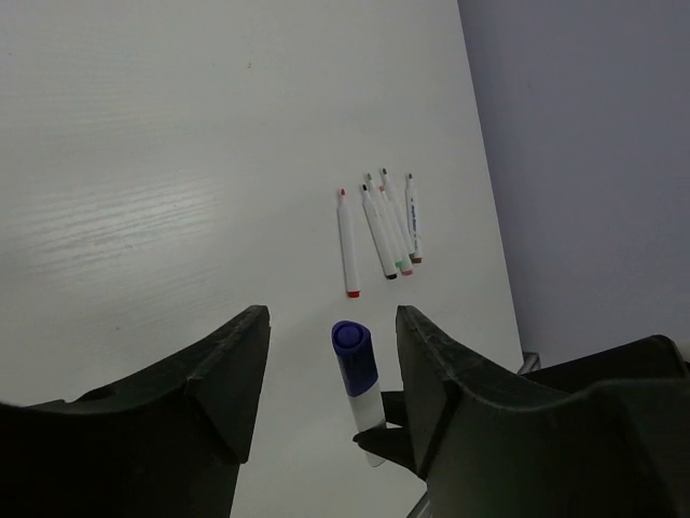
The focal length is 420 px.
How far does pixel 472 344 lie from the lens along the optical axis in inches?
24.66

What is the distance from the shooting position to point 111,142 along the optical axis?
27.5 cm

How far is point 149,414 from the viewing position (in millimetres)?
69

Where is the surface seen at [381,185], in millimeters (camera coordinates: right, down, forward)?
(38, -92, 487)

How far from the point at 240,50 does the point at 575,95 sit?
52.7 centimetres

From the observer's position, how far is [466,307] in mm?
619

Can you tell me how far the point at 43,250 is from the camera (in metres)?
0.24

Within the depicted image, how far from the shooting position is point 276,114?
38.0 centimetres

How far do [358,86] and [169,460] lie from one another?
459mm

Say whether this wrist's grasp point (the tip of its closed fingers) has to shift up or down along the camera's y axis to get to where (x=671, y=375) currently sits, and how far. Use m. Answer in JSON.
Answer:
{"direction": "down", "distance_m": 0.026}

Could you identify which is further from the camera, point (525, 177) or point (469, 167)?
point (525, 177)

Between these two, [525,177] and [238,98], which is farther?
[525,177]

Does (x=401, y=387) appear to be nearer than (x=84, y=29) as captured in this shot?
No

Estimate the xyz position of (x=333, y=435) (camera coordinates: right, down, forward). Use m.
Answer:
(-0.014, 0.165, 0.408)

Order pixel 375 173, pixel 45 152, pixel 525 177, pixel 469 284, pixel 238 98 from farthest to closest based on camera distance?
pixel 525 177
pixel 469 284
pixel 375 173
pixel 238 98
pixel 45 152

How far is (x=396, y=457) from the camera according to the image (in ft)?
0.58

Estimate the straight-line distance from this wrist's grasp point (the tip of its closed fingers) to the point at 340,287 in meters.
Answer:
0.28

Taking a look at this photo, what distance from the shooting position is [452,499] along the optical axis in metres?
0.09

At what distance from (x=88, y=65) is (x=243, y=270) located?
17.3 centimetres

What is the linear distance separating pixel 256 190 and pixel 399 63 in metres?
0.30

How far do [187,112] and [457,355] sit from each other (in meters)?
0.30

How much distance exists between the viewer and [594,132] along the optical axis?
2.091ft

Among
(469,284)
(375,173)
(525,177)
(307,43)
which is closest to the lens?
(307,43)

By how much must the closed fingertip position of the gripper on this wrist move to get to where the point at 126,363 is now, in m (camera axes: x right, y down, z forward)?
(-0.139, 0.048, 0.125)

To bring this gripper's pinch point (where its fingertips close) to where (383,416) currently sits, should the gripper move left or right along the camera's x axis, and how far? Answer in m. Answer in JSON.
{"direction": "right", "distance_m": 0.021}

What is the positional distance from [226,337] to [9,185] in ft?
0.69

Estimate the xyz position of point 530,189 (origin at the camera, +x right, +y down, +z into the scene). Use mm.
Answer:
(313, -130, 719)
